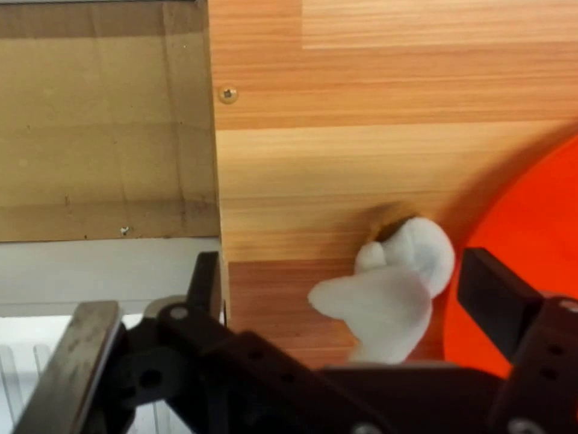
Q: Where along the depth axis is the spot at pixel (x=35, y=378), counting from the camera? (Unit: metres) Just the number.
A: 0.219
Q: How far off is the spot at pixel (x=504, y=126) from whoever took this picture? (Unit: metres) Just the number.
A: 0.196
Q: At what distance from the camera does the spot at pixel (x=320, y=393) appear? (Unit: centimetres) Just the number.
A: 7.8
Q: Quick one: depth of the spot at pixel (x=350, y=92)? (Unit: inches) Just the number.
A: 7.4
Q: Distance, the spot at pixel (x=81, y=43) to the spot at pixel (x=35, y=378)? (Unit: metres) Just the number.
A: 0.189
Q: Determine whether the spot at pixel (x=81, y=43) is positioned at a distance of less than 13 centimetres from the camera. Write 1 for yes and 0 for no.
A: 0
